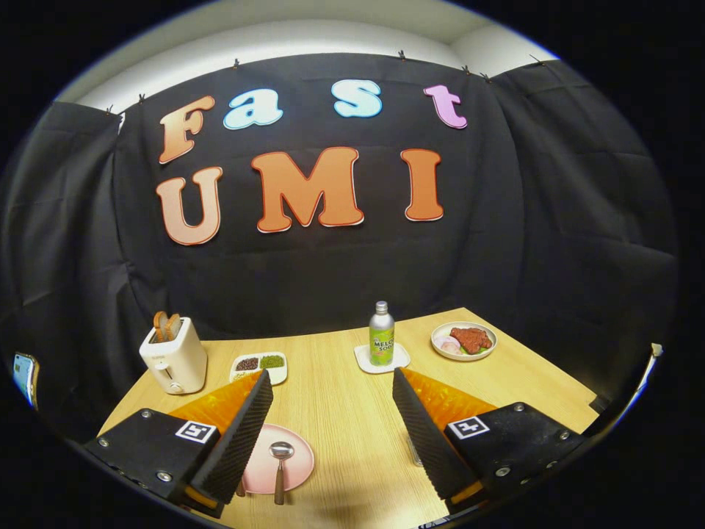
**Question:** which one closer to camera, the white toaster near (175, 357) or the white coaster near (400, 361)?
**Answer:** The white toaster is the nearer one.

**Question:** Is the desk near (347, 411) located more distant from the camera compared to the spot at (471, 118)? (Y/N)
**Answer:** N

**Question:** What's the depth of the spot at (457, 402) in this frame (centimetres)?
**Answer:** The spot at (457, 402) sits about 9 cm away.

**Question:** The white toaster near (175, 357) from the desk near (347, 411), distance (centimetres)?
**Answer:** I'd say 40 cm.

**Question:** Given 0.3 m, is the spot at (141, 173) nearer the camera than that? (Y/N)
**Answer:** N

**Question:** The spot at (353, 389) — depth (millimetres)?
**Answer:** Maybe 486 mm.

